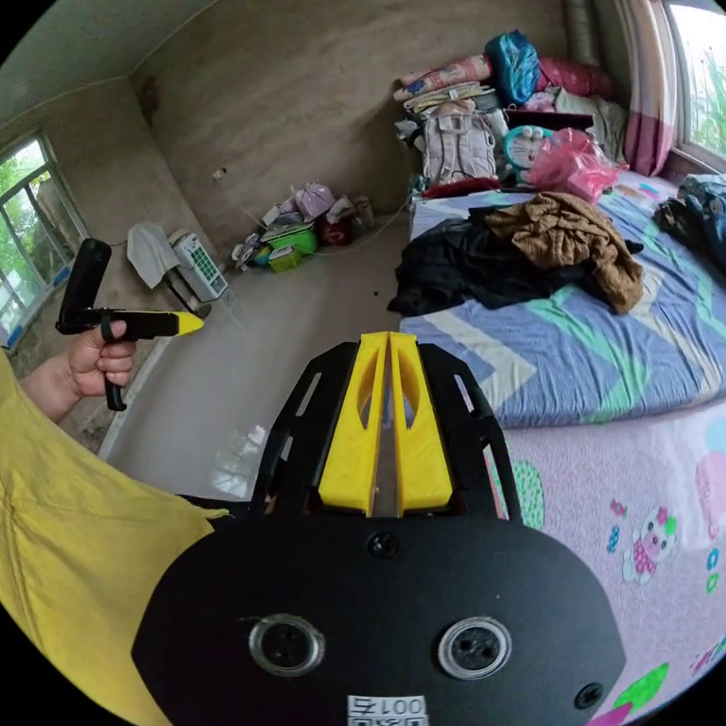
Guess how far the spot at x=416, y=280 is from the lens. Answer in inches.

13.5

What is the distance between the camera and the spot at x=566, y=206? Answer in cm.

26.2

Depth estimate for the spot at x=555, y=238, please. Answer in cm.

25.3

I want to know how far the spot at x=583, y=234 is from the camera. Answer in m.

0.241

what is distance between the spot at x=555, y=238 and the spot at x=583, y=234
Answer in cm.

4.6

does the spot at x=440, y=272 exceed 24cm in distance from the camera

Yes

